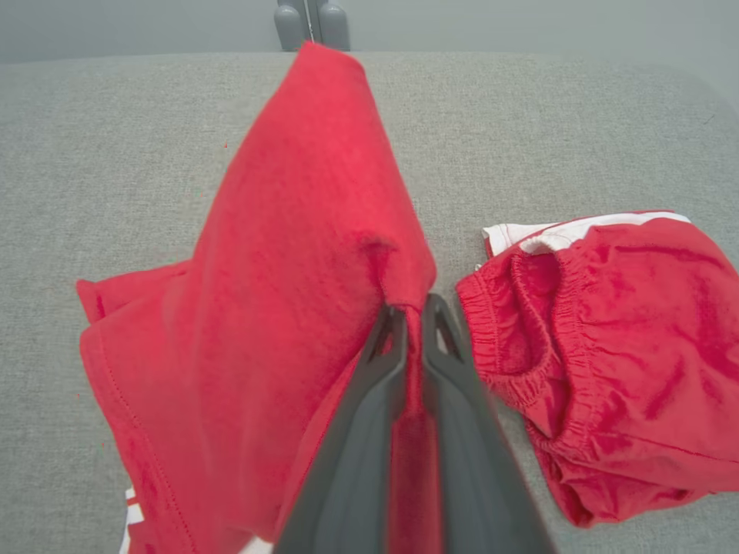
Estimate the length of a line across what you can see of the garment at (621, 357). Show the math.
Actual span ≈ 17.1 cm
Opposite edges: (569, 221), (677, 505)
Apparent span = √((677 - 569)² + (505 - 221)²) = 304 px
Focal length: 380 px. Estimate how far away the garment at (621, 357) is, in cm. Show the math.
Distance from the camera = focal length · actual span / apparent span = 380 · 17.1 / 304 = 21.4 cm
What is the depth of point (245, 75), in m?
0.321
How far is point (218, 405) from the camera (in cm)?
14.0
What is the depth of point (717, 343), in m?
0.224
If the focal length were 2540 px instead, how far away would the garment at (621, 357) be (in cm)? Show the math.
Distance from the camera = focal length · actual span / apparent span = 2540 · 17.1 / 304 = 142.9 cm
